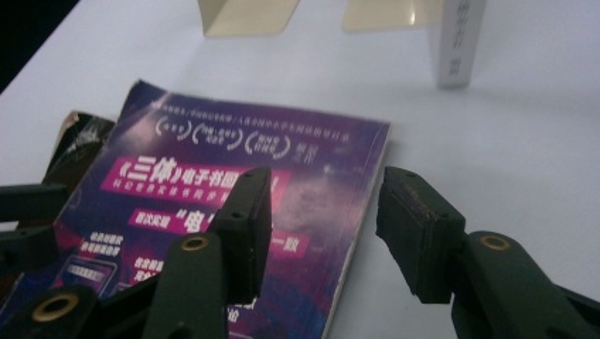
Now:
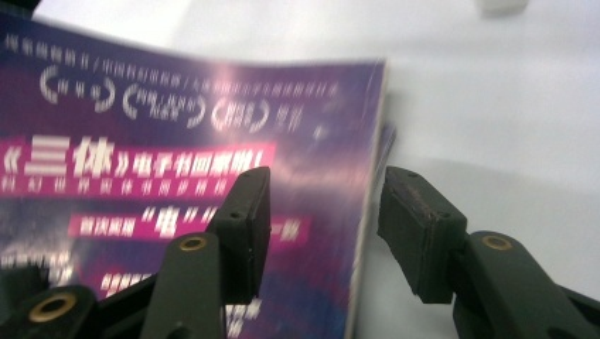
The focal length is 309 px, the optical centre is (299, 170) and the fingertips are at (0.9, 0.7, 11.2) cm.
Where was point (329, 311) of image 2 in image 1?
[313, 313]
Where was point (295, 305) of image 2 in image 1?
[286, 305]
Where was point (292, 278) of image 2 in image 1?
[284, 282]
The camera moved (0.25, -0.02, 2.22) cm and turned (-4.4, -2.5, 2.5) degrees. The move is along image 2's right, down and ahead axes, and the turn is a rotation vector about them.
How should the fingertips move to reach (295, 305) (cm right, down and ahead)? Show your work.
In image 1: (286, 305)
Lens distortion: small
Without the rotation = (286, 305) rotated by (4.4, 2.5, -2.5) degrees = (305, 278)
Shift in y = 278 - 305 = -27 px
Pixels from centre = 278 - 170 = 108 px
Depth = (focal length · move down - pixels from centre · move ahead) / shift = (309 · (-0.02) - 108 · 2.22) / (-27) = (-6.18 - 239.76) / (-27) = -245.94 / (-27) = 9.1 cm
Right of the camera = (x - centre x) · depth / focal length = (295 - 299) · 9.1 / 309 = -0.1 cm
Down from the camera = (y - centre y) · depth / focal length = (305 - 170) · 9.1 / 309 = 4.0 cm
From the fingertips = (right, down, depth) - fingertips = (-0.1, 4.0, 9.1) - (0.9, 0.7, 11.2) = (-1.0, 3.3, -2.1) cm
Would closing now pinch that exact spot? no
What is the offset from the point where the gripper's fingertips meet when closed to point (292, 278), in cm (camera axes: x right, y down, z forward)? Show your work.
In image 1: (284, 282)
Lens distortion: small
Without the rotation = (284, 282) rotated by (4.4, 2.5, -2.5) degrees = (302, 256)
Shift in y = 256 - 278 = -22 px
Pixels from centre = 256 - 170 = 86 px
Depth = (focal length · move down - pixels from centre · move ahead) / shift = (309 · (-0.02) - 86 · 2.22) / (-22) = (-6.18 - 190.92) / (-22) = -197.1 / (-22) = 9.0 cm
Right of the camera = (x - centre x) · depth / focal length = (292 - 299) · 9.0 / 309 = -0.2 cm
Down from the camera = (y - centre y) · depth / focal length = (278 - 170) · 9.0 / 309 = 3.1 cm
From the fingertips = (right, down, depth) - fingertips = (-0.2, 3.1, 9.0) - (0.9, 0.7, 11.2) = (-1.1, 2.4, -2.2) cm
Would closing now pinch that exact spot? maybe
